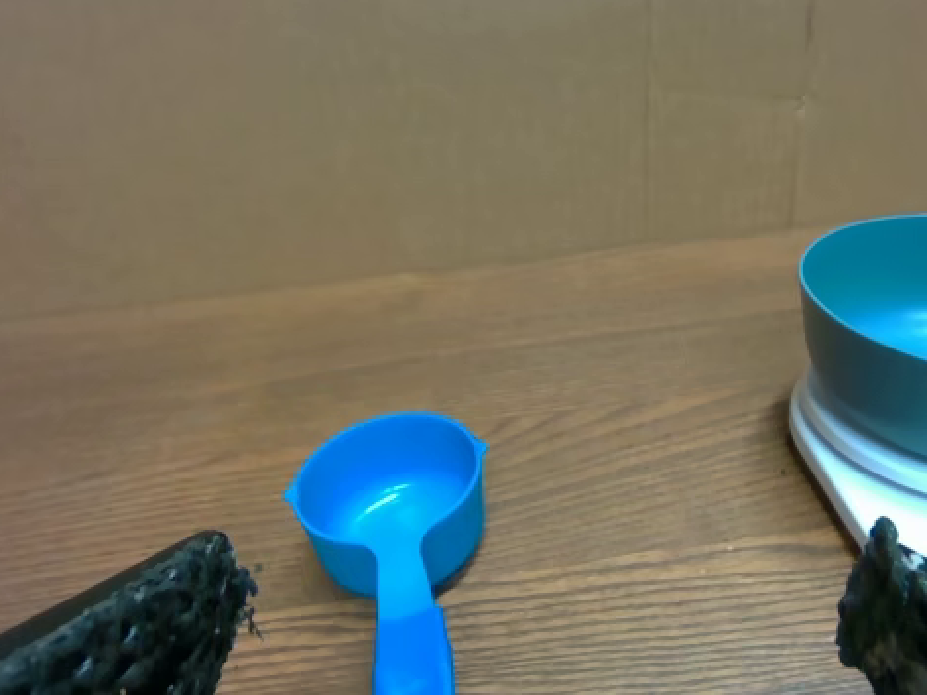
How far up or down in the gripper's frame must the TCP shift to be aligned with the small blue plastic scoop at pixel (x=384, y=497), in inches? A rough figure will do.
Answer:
It's 6 inches down in the gripper's frame.
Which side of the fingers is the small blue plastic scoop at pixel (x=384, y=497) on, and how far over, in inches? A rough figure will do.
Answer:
That's 3 inches left.
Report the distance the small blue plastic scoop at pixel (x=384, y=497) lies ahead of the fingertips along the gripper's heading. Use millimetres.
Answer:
190 millimetres along the approach axis.
